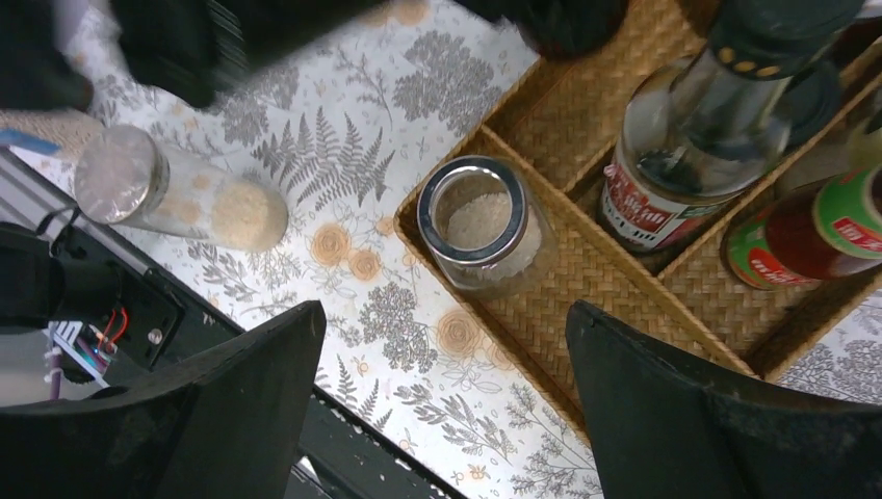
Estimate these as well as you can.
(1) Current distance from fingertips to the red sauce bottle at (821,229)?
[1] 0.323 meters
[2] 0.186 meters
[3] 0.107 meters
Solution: 2
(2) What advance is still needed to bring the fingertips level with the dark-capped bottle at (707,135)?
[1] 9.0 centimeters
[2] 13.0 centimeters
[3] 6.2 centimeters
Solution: 3
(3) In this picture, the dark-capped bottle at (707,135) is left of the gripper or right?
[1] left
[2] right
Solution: 2
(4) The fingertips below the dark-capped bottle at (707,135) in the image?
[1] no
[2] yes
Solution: 2
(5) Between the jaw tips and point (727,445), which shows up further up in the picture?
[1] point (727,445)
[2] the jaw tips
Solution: 2
